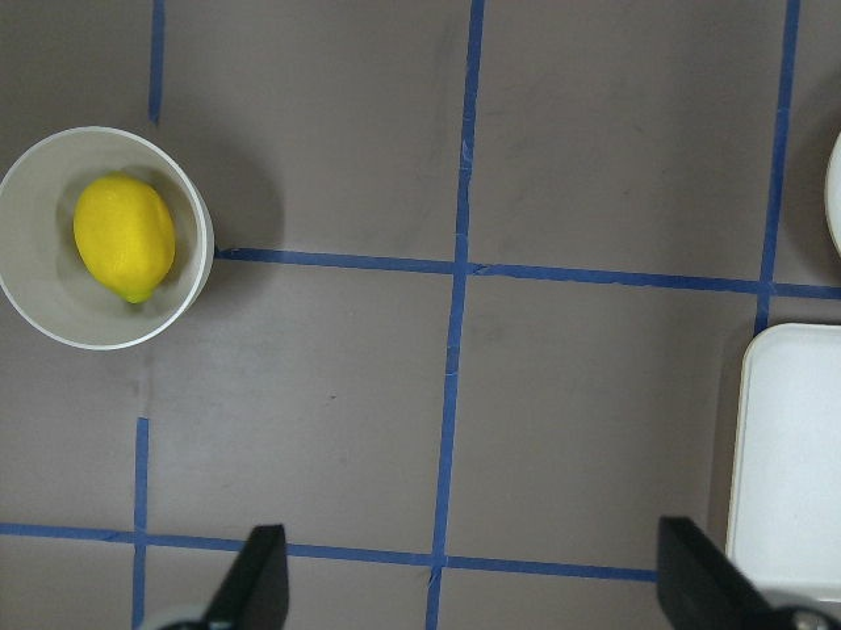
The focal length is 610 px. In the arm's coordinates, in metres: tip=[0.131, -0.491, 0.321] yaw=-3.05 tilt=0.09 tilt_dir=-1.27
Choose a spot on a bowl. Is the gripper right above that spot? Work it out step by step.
Bowl: pixel (47, 282)
Spot straight below the gripper: (448, 378)
Offset right in the image ~ -0.291 m
Offset up in the image ~ 0.082 m
Image right, in the arm's axes = (cos(yaw), sin(yaw)) = (cos(-3.05), sin(-3.05)) = (-0.996, -0.091)
Image up, in the arm's axes = (-sin(yaw), cos(yaw)) = (0.091, -0.996)
Move = offset right * image right + offset up * image up = -0.291 * (-0.996, -0.091) + 0.082 * (0.091, -0.996) = (0.297, -0.055) m
New position = tip + move = (0.131, -0.491) + (0.297, -0.055) = (0.428, -0.546) m
Distance to move = sqrt(0.297**2 + (-0.055)**2) = 0.302 m
Lined up (within 0.02 m)? 0.302 >= 0.02, so no
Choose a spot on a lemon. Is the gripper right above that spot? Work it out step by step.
Lemon: pixel (124, 232)
Spot straight below the gripper: (448, 378)
Offset right in the image ~ -0.224 m
Offset up in the image ~ 0.115 m
Image right, in the arm's axes = (cos(yaw), sin(yaw)) = (cos(-3.05), sin(-3.05)) = (-0.996, -0.091)
Image up, in the arm's axes = (-sin(yaw), cos(yaw)) = (0.091, -0.996)
Move = offset right * image right + offset up * image up = -0.224 * (-0.996, -0.091) + 0.115 * (0.091, -0.996) = (0.234, -0.094) m
New position = tip + move = (0.131, -0.491) + (0.234, -0.094) = (0.365, -0.585) m
Distance to move = sqrt(0.234**2 + (-0.094)**2) = 0.252 m
Lined up (within 0.02 m)? 0.252 >= 0.02, so no
